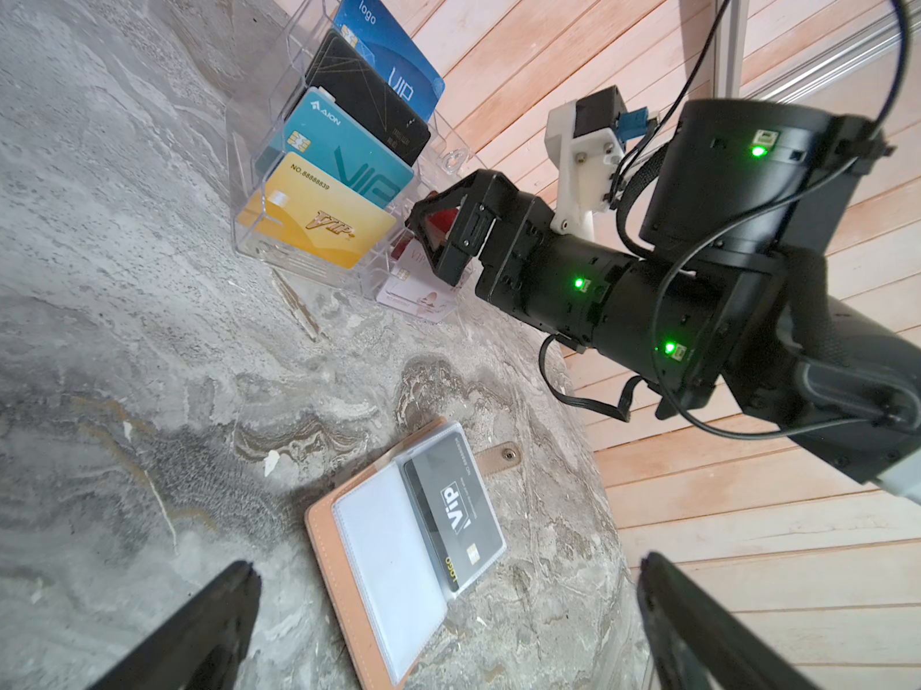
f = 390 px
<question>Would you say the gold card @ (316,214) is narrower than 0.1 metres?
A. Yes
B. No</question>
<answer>A</answer>
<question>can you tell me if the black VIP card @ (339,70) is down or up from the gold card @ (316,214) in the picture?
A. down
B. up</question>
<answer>B</answer>
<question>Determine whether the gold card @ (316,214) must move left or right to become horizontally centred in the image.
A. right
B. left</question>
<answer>A</answer>
